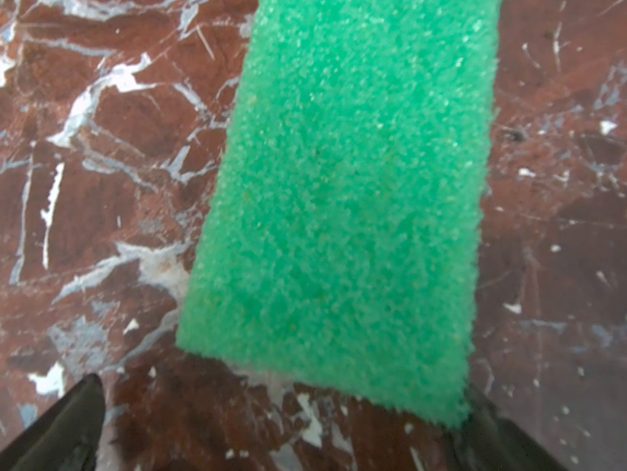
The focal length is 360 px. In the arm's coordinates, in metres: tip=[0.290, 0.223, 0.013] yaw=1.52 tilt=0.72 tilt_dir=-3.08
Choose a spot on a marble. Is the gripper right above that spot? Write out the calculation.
Marble: pixel (14, 18)
Going straight down, the gripper lands at: (272, 385)
Gap right in the image ≈ -0.098 m
Gap up in the image ≈ 0.114 m
Image right, in the arm's axes = (cos(yaw), sin(yaw)) = (cos(1.52), sin(1.52)) = (0.051, 0.999)
Image up, in the arm's axes = (-sin(yaw), cos(yaw)) = (-0.999, 0.051)
Move = gap right · image right + gap up · image up = -0.098 · (0.051, 0.999) + 0.114 · (-0.999, 0.051) = (-0.119, -0.092) m
Goal = tip + move = (0.290, 0.223) + (-0.119, -0.092) = (0.171, 0.131) m
Length of the move = √((-0.119)² + (-0.092)²) = 0.150 m
Lined up (within 0.02 m)? 0.150 ≥ 0.02, so no
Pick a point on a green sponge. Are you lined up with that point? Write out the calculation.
Green sponge: pixel (402, 120)
Going straight down, the gripper lands at: (272, 385)
Gap right in the image ≈ 0.036 m
Gap up in the image ≈ 0.067 m
Image right, in the arm's axes = (cos(yaw), sin(yaw)) = (cos(1.52), sin(1.52)) = (0.051, 0.999)
Image up, in the arm's axes = (-sin(yaw), cos(yaw)) = (-0.999, 0.051)
Move = gap right · image right + gap up · image up = 0.036 · (0.051, 0.999) + 0.067 · (-0.999, 0.051) = (-0.065, 0.039) m
Goal = tip + move = (0.290, 0.223) + (-0.065, 0.039) = (0.225, 0.262) m
Length of the move = √((-0.065)² + 0.039²) = 0.076 m
Lined up (within 0.02 m)? 0.076 ≥ 0.02, so no
